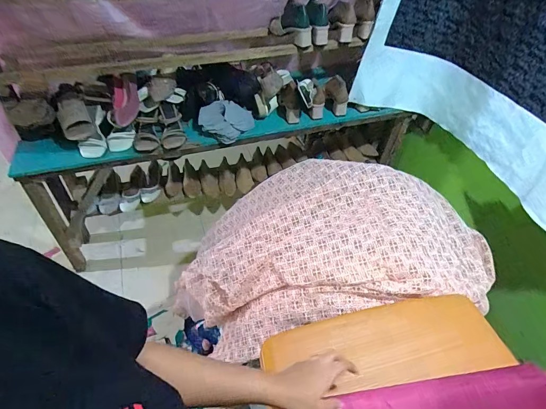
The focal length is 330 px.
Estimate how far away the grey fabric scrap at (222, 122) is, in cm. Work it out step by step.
Edges: (197, 122), (255, 122)
True span ~ 21.6 cm
Apparent span = 255 - 197 = 58 px
Depth = focal length * true span / apparent span = 330 * 21.6 / 58 = 122.9 cm
